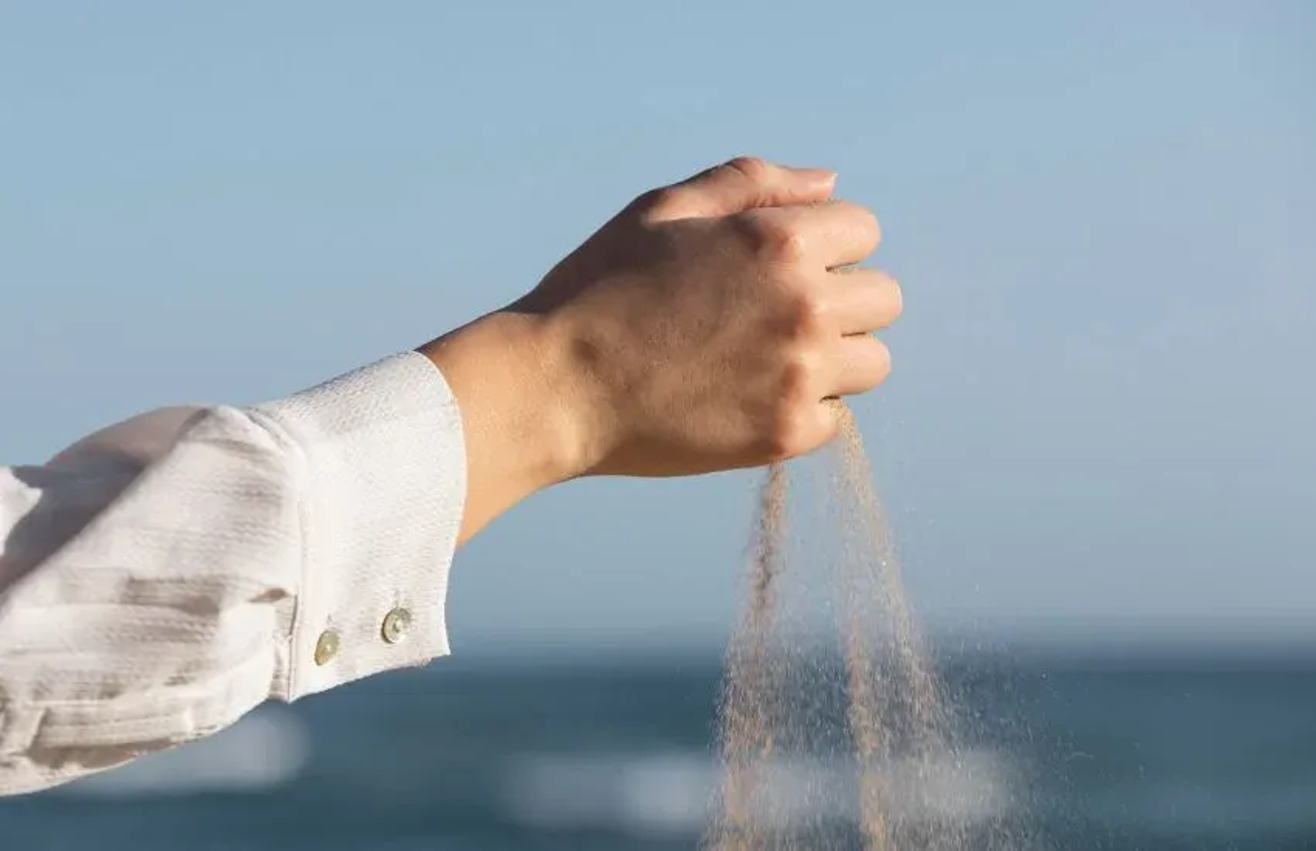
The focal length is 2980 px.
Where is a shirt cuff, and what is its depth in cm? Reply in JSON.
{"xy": [370, 520], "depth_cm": 93.2}
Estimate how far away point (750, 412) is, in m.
0.981
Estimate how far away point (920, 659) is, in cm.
121.4
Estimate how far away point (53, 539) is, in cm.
90.8
